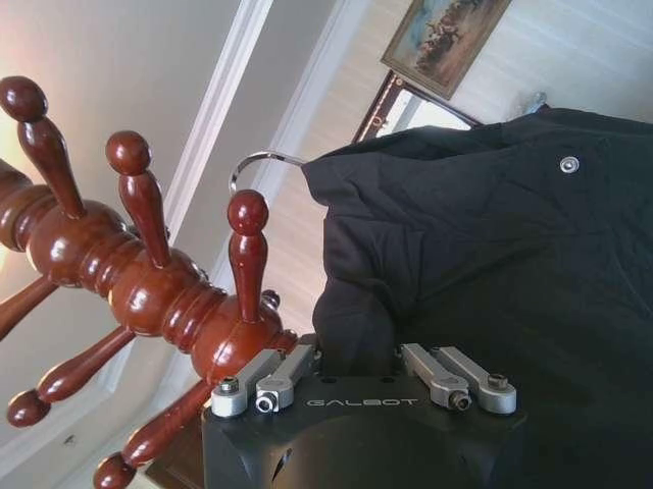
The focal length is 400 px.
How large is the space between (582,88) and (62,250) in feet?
11.168

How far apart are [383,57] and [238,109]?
49.79 inches

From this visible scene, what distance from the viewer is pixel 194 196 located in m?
2.713

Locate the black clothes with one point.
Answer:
(490, 256)

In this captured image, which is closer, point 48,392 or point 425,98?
point 48,392

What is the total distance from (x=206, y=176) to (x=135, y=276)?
2.521m

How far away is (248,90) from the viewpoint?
2609 millimetres

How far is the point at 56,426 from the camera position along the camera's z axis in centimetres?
269.0

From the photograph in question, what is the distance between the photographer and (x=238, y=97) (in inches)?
99.97

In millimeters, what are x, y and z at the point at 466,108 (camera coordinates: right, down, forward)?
(1057, -1074, 3052)

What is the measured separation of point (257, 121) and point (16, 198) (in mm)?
2761

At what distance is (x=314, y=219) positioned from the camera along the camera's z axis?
11.713 ft

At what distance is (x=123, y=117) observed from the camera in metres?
1.947

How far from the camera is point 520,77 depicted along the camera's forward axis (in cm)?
291.1

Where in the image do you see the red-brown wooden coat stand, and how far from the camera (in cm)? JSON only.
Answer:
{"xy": [154, 295], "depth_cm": 35.4}

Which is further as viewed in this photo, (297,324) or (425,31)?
(297,324)

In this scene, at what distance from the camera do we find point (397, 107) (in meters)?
3.142

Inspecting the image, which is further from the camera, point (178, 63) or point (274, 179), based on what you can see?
point (274, 179)

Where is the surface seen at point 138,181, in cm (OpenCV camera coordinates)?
(-14.3, -5.1, 30.2)
